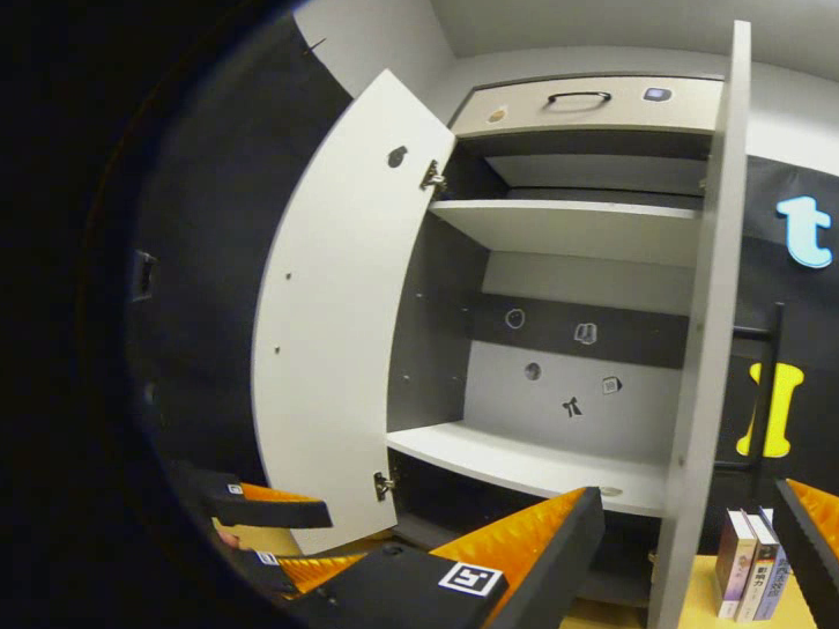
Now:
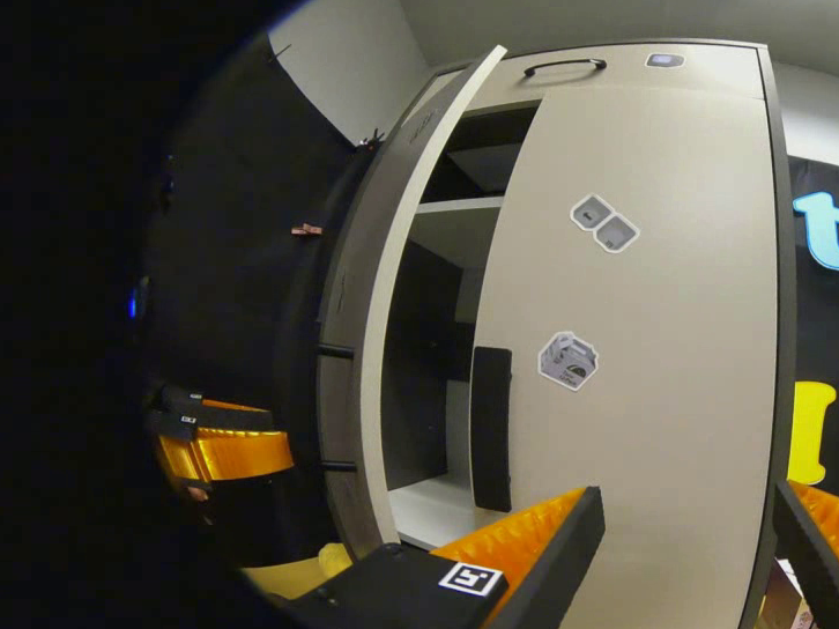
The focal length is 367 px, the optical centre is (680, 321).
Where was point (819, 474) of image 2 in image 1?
[784, 449]
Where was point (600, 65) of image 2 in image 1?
[606, 97]
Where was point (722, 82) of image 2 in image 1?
[702, 115]
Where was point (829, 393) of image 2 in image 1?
[797, 376]
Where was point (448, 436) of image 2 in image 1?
[466, 389]
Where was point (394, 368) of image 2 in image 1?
[431, 326]
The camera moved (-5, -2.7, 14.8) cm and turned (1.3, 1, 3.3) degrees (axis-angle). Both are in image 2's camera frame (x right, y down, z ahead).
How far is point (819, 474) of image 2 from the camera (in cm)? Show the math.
Same point in image 1: (784, 449)
Lens distortion: too large to triangulate
Depth ≈ 86.9 cm
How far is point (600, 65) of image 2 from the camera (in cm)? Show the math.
Same point in image 1: (606, 97)
Lens distortion: too large to triangulate
Depth ≈ 35.8 cm
